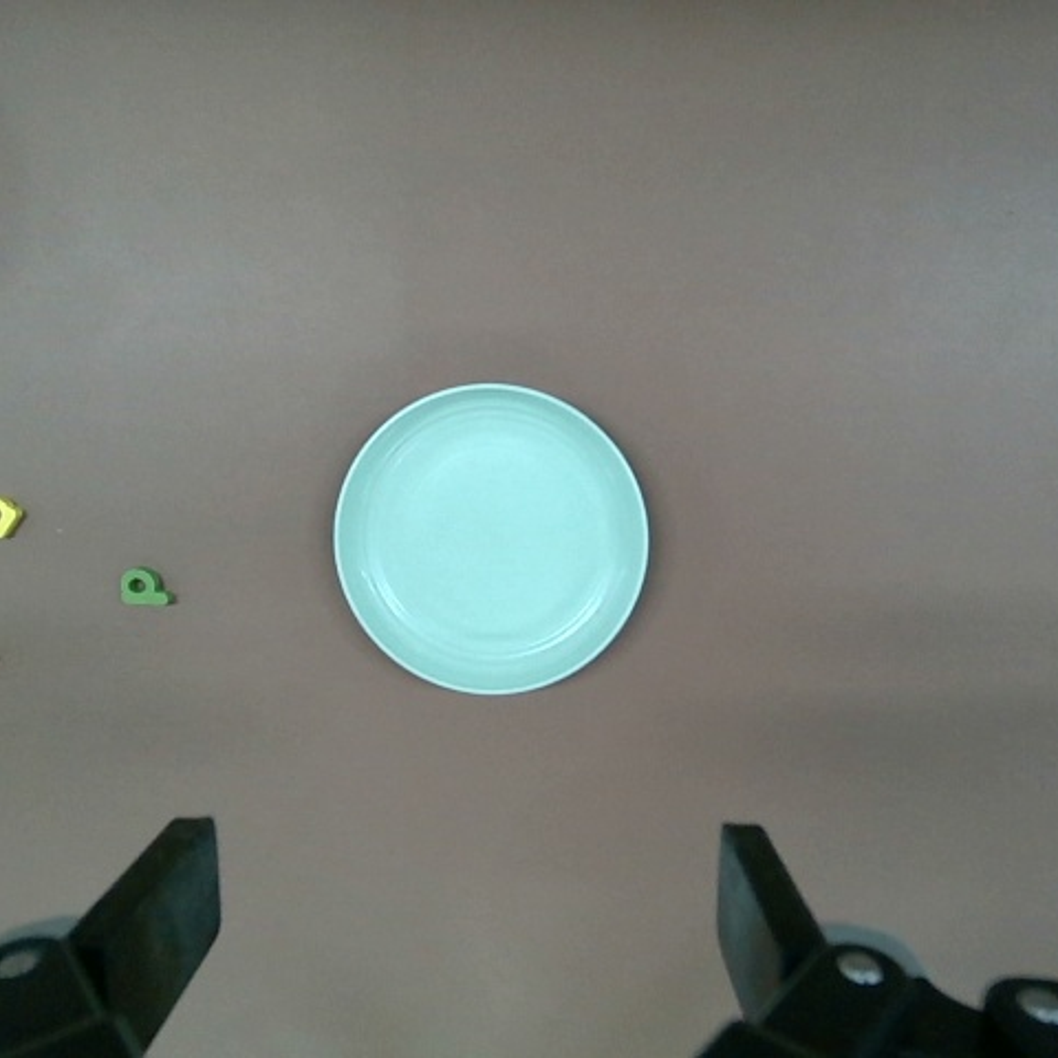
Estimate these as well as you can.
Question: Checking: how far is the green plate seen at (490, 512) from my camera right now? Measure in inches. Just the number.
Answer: 21.8

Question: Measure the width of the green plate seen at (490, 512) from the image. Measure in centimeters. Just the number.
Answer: 19.7

